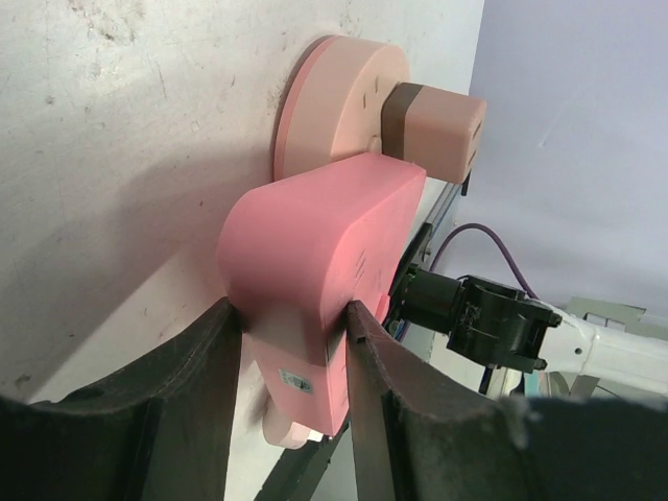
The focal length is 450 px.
Operator: Given point (367, 440) and the brownish-pink plug seen at (434, 116), return the one closer to the camera.
Robot: point (367, 440)
Operator: How far is it from the brownish-pink plug seen at (434, 116) over to point (335, 43) (cm)? No need to be exact. Just the number.
Robot: 6
Operator: How far into the scene is point (82, 95), counting from the camera (cm)? No need to be exact. Just the number.
Robot: 11
Operator: Estimate the distance between the camera and point (525, 237). [cm] No need to be exact. Just the number.
Robot: 75
